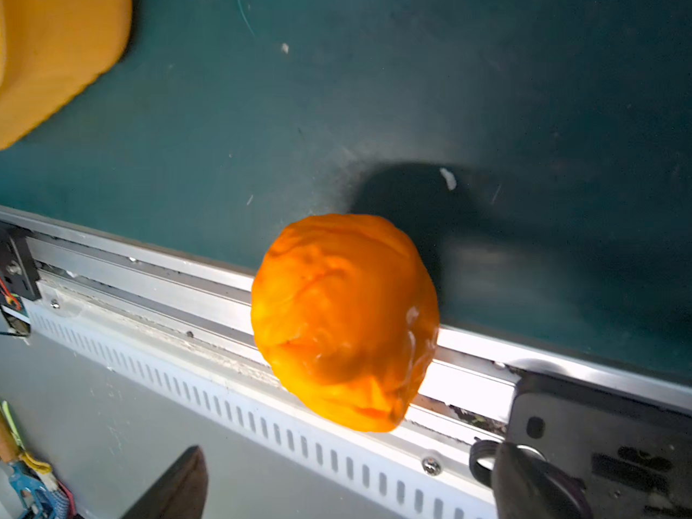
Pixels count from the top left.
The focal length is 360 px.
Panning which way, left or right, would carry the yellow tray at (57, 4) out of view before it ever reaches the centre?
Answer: right
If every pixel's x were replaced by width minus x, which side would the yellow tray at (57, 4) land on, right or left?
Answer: right
